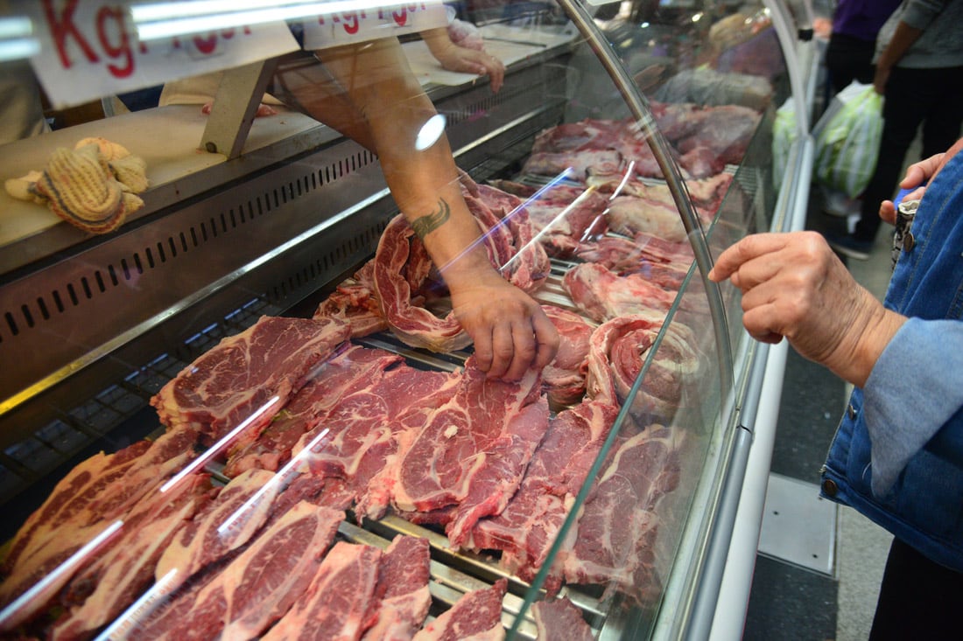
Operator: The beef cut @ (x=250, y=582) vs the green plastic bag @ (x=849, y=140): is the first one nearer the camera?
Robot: Yes
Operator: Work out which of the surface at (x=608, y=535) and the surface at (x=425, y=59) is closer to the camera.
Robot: The surface at (x=608, y=535)
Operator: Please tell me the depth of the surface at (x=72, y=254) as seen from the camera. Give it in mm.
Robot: 735 millimetres
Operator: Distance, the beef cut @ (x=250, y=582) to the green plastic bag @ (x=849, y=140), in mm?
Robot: 1903 millimetres
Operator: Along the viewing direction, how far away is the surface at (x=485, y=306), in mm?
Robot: 839 millimetres
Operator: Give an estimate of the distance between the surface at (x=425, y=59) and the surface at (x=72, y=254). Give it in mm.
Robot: 628 millimetres
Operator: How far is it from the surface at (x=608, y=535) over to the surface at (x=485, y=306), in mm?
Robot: 283 millimetres
